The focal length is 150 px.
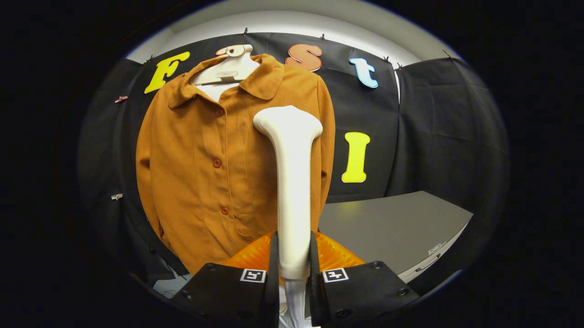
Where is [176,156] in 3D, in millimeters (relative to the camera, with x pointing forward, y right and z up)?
(209, -218, 28)

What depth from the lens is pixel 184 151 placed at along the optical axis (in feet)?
0.695

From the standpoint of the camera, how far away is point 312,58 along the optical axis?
1.966 ft

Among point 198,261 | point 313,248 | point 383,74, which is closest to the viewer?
point 313,248

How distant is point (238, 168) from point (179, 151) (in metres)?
0.125

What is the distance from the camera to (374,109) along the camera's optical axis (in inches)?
29.35

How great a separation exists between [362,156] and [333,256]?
817mm

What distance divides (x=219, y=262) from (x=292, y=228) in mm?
298

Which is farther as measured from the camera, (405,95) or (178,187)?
(405,95)

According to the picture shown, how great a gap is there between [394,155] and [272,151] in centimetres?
97.4

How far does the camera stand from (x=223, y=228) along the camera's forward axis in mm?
243

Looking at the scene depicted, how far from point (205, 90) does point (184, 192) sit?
0.228 m

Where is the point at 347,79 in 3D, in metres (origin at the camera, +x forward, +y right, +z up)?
(0.666, 0.299, 0.595)

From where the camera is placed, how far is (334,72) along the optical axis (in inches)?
25.22

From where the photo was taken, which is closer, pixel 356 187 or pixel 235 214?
pixel 235 214

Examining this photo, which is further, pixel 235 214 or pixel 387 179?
pixel 387 179

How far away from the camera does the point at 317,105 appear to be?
26.0cm

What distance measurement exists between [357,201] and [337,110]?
546 mm

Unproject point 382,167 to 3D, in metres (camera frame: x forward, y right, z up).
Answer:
(0.873, 0.580, 0.020)

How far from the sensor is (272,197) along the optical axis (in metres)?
0.252

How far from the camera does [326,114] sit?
270 millimetres

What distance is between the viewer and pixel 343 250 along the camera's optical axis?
9.4cm

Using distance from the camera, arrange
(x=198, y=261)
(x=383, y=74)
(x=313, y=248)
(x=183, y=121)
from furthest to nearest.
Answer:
(x=383, y=74), (x=198, y=261), (x=183, y=121), (x=313, y=248)
